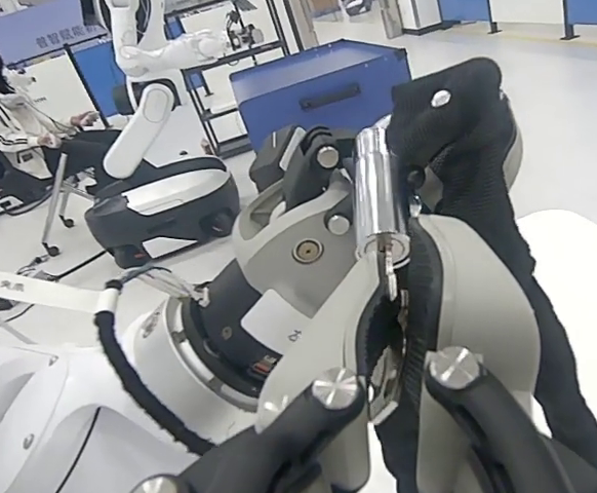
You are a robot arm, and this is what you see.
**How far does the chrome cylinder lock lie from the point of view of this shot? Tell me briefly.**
14.6 cm, roughly.

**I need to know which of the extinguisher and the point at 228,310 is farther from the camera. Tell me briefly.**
I don't see the extinguisher anywhere in the frame.

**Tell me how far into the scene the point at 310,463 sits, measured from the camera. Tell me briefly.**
8.1 cm or so.

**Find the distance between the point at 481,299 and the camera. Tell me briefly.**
Its depth is about 10.0 cm.

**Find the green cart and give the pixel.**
No green cart in view, so I can't say.

